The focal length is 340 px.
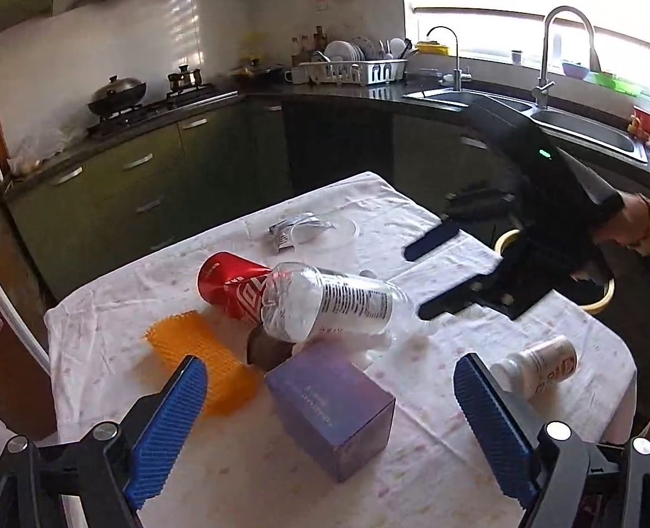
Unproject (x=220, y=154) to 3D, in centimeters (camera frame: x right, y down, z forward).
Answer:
(-52.0, -54.7, 159.7)

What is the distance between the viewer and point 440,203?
107.8cm

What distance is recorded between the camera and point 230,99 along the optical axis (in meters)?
1.511

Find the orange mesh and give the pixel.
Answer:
(226,370)

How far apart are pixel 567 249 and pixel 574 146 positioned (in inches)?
28.53

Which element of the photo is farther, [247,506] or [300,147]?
[300,147]

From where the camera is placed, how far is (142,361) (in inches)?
13.43

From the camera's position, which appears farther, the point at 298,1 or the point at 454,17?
the point at 298,1

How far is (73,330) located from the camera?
0.367 meters

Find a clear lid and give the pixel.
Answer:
(329, 234)

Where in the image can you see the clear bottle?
(329, 307)

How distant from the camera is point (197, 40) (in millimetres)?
1673

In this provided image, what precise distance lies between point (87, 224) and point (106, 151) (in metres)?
0.329

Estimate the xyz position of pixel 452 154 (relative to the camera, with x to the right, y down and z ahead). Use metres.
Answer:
(0.385, -0.333, 0.954)

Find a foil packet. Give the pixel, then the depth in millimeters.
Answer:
[296,227], 499 millimeters

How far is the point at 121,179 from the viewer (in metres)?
1.302

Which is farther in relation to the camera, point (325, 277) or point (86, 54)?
point (86, 54)

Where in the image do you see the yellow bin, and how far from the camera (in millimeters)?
(607, 293), 414 millimeters

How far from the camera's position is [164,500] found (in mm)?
214

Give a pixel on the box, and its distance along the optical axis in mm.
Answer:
(332, 413), 205 mm

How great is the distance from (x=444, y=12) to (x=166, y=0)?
1550mm

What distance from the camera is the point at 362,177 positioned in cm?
62.7

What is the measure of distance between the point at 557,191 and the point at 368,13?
1756 mm
